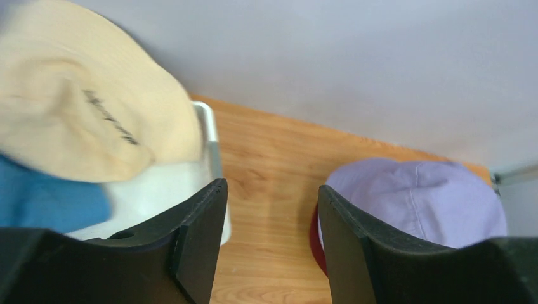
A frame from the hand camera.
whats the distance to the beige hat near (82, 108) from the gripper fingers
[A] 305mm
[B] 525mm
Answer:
A
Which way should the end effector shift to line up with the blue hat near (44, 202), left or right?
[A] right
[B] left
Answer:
B
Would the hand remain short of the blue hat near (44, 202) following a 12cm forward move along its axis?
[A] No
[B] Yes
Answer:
A
